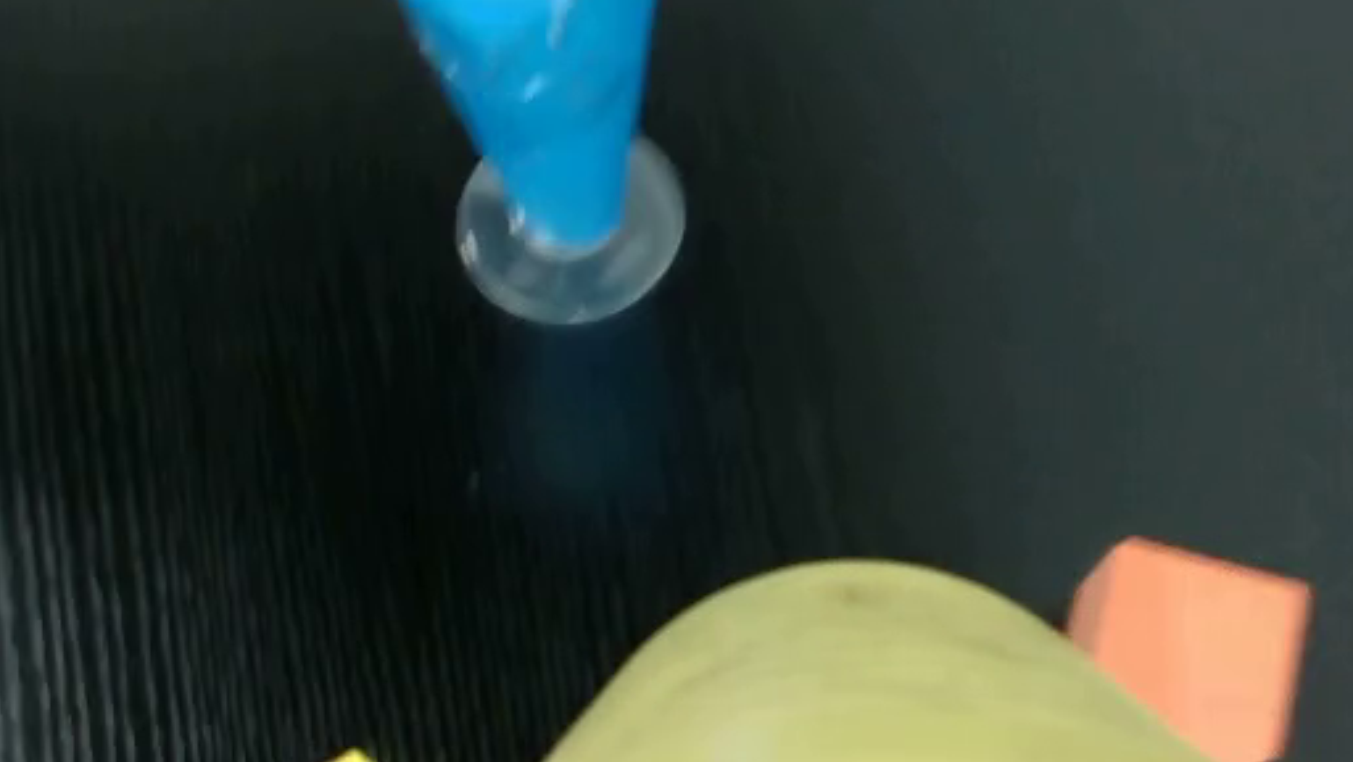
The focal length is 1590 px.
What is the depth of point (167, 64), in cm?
36.7
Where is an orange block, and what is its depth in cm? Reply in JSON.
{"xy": [1196, 634], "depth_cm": 30.5}
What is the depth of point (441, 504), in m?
0.335
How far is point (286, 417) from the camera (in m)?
0.341
